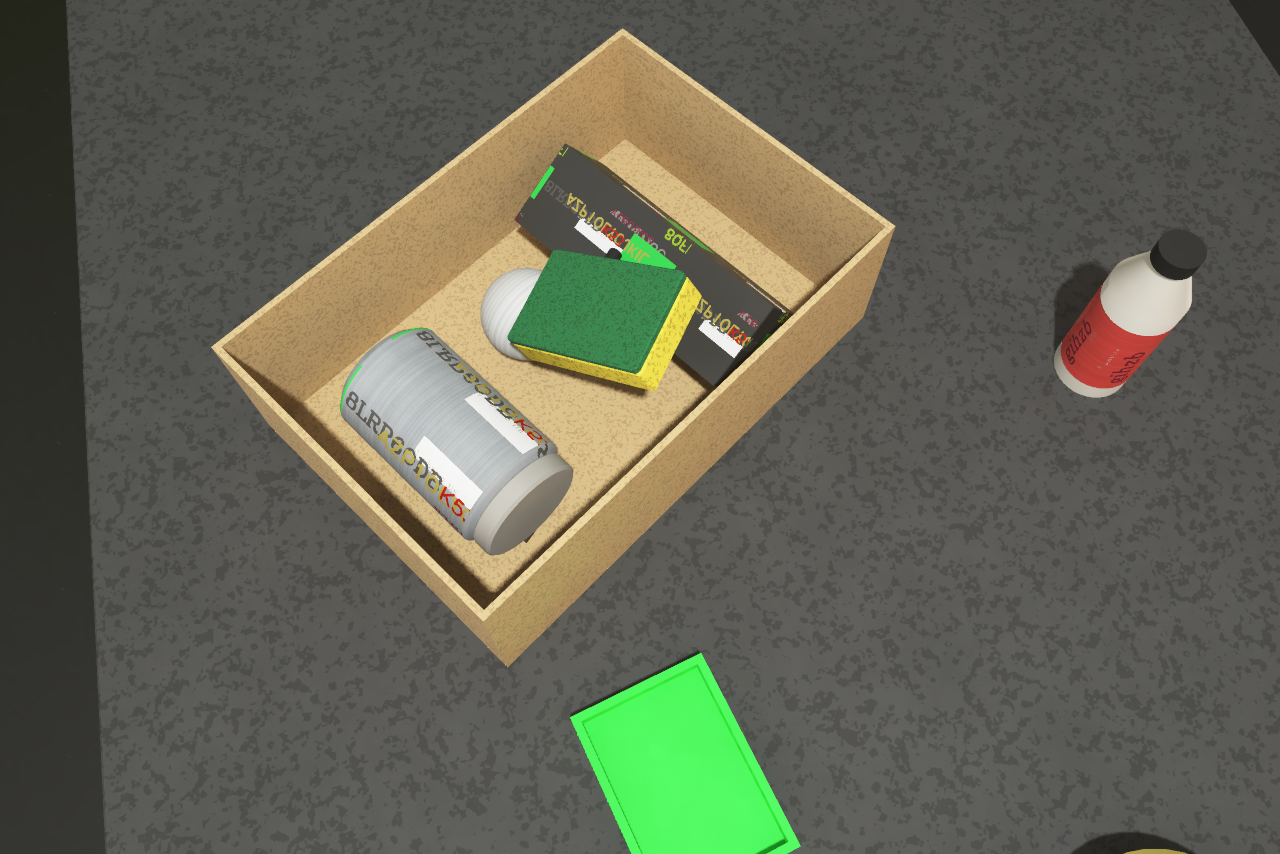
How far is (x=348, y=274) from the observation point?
746 mm

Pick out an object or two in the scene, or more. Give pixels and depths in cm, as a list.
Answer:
- box (648, 235): 76.8 cm
- sponge (606, 317): 68.7 cm

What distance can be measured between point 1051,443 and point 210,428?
2.050 ft

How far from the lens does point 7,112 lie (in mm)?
1800

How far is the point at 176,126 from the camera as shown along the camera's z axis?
0.923 meters

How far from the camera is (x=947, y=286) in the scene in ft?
2.795

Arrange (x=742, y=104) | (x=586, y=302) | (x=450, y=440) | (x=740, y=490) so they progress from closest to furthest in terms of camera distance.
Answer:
(x=450, y=440) → (x=586, y=302) → (x=740, y=490) → (x=742, y=104)

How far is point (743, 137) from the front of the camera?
0.783 metres

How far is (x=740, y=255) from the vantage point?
0.862 meters

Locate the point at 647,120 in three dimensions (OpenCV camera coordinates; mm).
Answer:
(6, -247, 865)

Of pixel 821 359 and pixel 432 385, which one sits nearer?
pixel 432 385

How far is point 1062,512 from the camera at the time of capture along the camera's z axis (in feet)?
2.531

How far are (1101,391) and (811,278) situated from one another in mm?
232

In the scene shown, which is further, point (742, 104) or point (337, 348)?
point (742, 104)

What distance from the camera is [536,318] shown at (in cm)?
71.7

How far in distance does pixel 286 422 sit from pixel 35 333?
1181 mm

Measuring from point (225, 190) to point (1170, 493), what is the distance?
2.551 ft

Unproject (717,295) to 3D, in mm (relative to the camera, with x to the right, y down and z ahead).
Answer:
(54, -91, 748)
